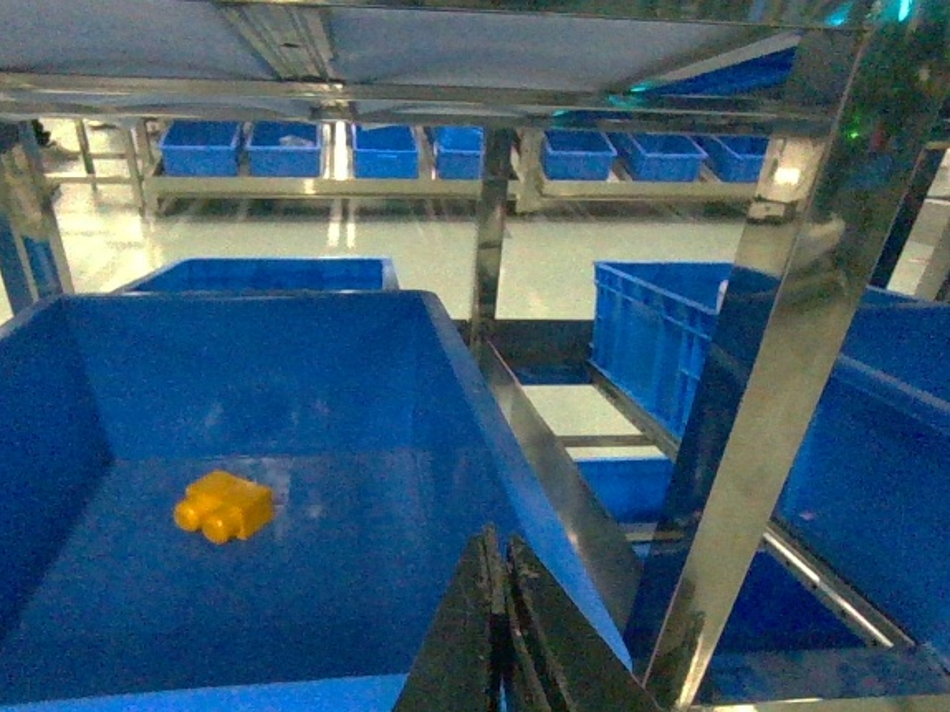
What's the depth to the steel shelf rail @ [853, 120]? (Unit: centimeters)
about 22.7 centimeters
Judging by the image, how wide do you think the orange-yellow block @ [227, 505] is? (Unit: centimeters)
about 7.0 centimeters
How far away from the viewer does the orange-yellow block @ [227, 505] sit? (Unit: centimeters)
about 54.1 centimeters
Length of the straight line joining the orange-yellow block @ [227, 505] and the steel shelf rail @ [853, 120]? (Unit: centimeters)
about 47.8 centimeters
